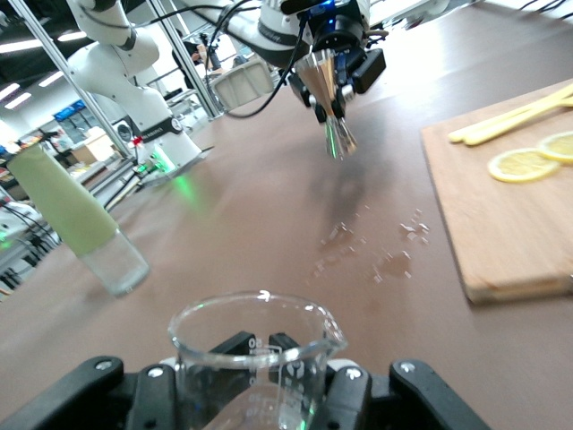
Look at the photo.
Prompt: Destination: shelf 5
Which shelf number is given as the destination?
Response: Shelf 5

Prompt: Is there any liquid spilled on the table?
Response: Yes, there is.

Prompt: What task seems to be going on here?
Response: Robot arms seem to be preparing a drink.

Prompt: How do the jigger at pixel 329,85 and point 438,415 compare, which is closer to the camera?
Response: point 438,415

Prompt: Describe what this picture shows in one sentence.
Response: A gripper holds a clear glass beaker over a brown table, with a white robot arm holding a shiny metal jigger, a green-wrapped glass, and a wooden board with lemon slices nearby.

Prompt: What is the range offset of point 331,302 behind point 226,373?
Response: 0.213m

